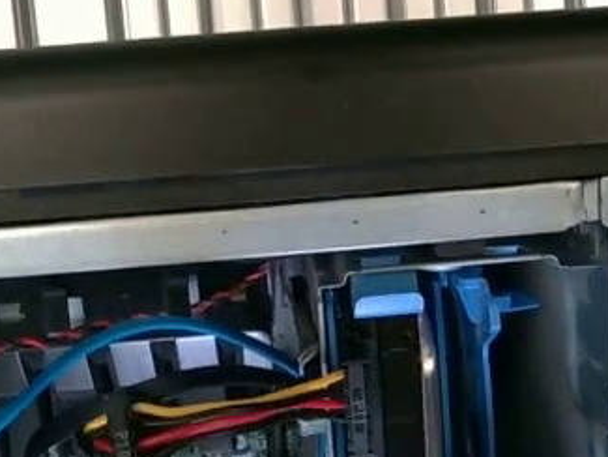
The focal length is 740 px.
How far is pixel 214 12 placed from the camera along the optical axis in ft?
1.04

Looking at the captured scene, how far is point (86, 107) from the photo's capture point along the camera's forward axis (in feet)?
0.51

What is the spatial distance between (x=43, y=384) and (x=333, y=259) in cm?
8.5

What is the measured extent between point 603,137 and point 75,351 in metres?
0.14

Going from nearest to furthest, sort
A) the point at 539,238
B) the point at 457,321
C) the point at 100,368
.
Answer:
the point at 539,238 → the point at 457,321 → the point at 100,368

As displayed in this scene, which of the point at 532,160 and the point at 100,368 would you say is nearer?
the point at 532,160

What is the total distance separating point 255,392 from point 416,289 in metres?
0.08

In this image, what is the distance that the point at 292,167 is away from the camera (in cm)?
15.5

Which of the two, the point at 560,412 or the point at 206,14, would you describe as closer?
the point at 560,412

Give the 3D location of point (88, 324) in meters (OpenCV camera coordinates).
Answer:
(-0.060, 0.027, 0.206)

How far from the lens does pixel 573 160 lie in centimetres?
15.8

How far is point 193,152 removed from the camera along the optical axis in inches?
6.10

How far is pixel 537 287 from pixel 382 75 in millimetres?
91

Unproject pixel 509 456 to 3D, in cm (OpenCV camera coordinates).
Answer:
(6.2, 6.8, 22.1)

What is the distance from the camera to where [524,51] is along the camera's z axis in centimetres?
15.6

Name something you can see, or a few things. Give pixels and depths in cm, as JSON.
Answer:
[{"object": "disk", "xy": [416, 441], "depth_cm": 18.5}]

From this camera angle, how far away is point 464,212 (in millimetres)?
159

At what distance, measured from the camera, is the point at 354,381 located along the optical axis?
18.2 cm
